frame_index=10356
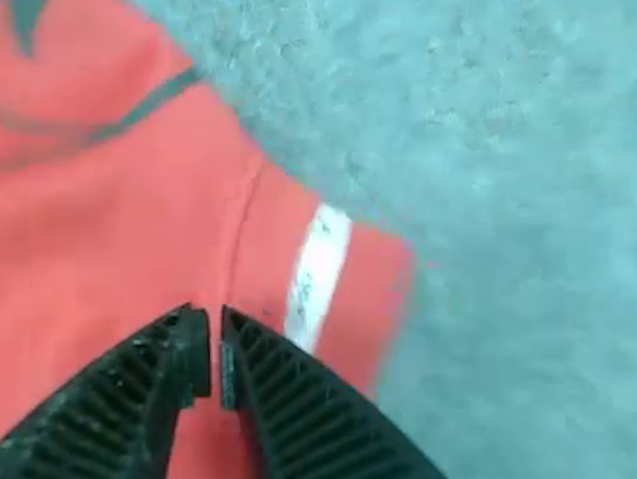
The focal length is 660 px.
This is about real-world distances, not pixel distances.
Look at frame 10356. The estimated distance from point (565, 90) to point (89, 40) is 14.4 cm.
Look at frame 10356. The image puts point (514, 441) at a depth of 21.0 cm.
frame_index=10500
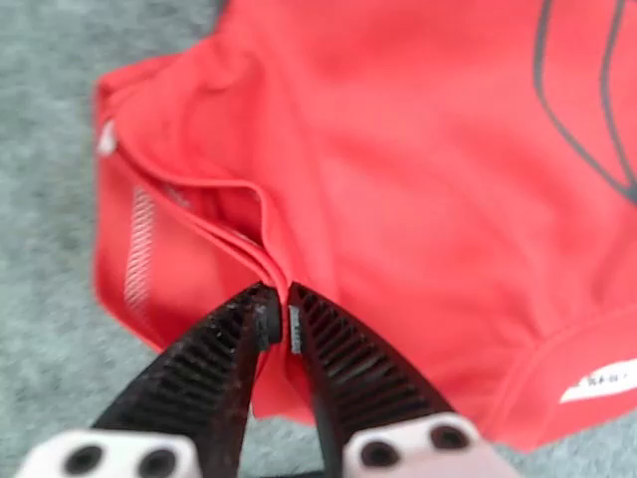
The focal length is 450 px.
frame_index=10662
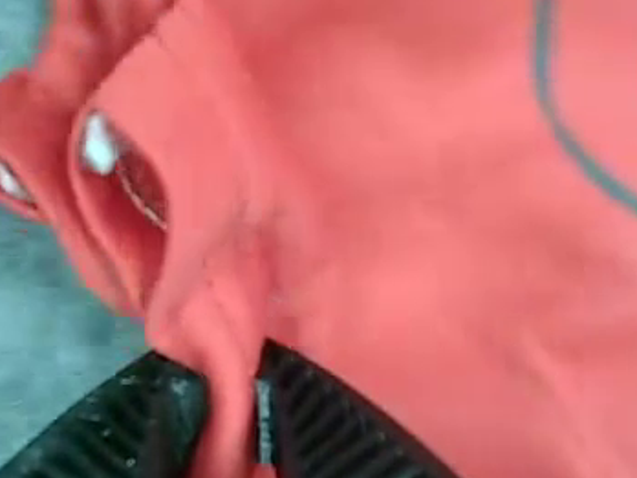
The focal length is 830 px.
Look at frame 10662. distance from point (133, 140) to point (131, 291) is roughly 2.6 cm
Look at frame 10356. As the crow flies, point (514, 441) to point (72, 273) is 14.0 cm.
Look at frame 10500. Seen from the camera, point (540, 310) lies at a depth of 15.4 cm.
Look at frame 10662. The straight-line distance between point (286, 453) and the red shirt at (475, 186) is 5.8 cm.
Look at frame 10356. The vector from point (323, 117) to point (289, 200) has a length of 2.7 cm.
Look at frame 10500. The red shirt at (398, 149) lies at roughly 13.2 cm from the camera.
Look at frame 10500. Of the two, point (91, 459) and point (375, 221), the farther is point (375, 221).
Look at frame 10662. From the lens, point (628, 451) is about 16.0 cm away.
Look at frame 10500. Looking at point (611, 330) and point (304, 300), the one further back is point (611, 330).
